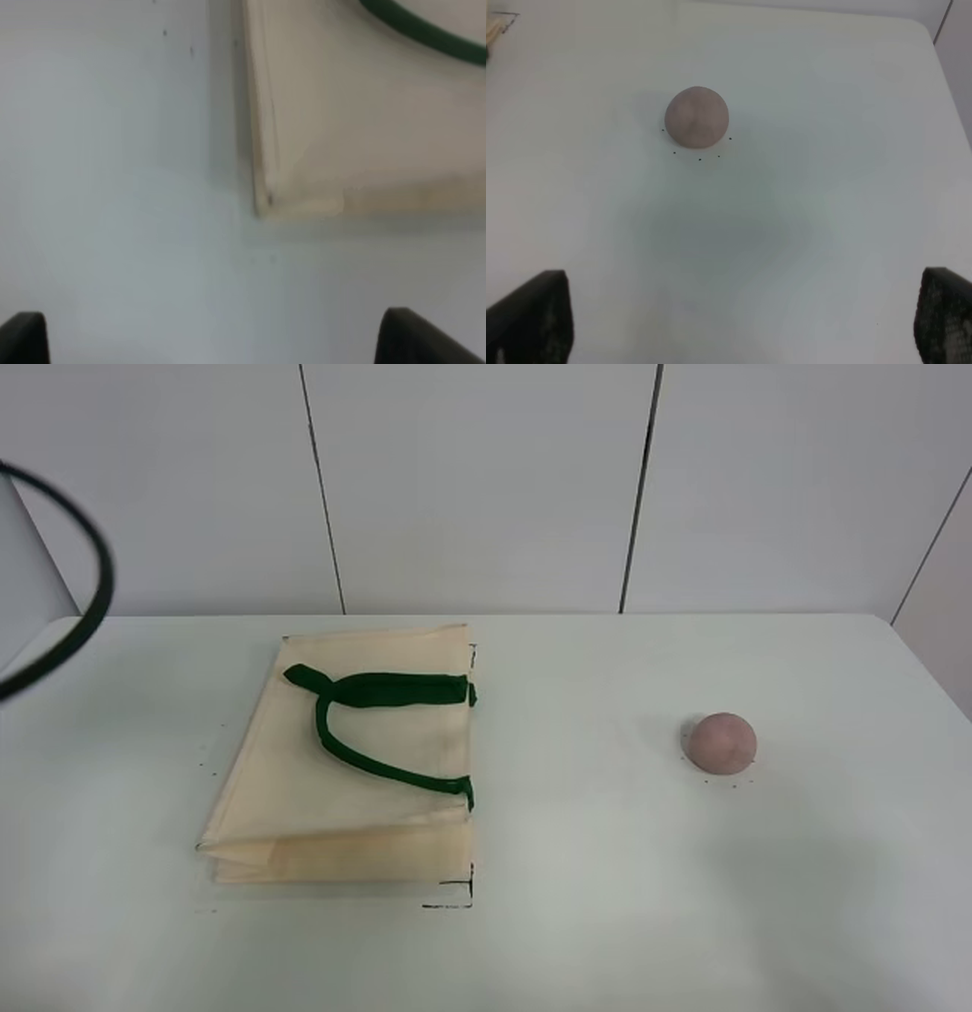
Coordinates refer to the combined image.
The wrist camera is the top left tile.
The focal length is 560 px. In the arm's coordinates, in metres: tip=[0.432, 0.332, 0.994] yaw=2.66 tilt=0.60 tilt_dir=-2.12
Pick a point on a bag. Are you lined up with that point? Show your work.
Bag: pixel (340, 110)
Where the gripper would land if lowered vertically: (182, 331)
Error right in the image ≈ 0.099 m
Error up in the image ≈ 0.139 m
Image right, in the arm's axes = (cos(yaw), sin(yaw)) = (cos(2.66), sin(2.66)) = (-0.886, 0.463)
Image up, in the arm's axes = (-sin(yaw), cos(yaw)) = (-0.463, -0.886)
Move = error right · image right + error up · image up = 0.099 · (-0.886, 0.463) + 0.139 · (-0.463, -0.886) = (-0.152, -0.077) m
Goal = tip + move = (0.432, 0.332) + (-0.152, -0.077) = (0.280, 0.255) m
Length of the move = √((-0.152)² + (-0.077)²) = 0.170 m
Lined up (within 0.02 m)? 0.170 ≥ 0.02, so no
